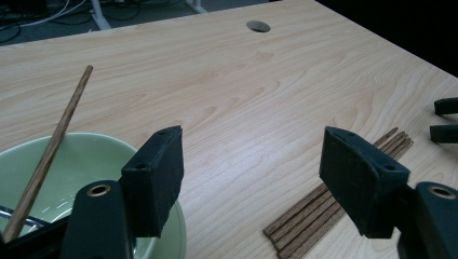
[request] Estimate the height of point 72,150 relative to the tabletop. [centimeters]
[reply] 6 cm
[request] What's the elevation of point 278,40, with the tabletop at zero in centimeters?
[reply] 0 cm
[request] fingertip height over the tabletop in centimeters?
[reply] 12 cm
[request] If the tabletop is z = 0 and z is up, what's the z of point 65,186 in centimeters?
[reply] 3 cm
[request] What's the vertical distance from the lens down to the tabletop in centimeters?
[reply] 21 cm
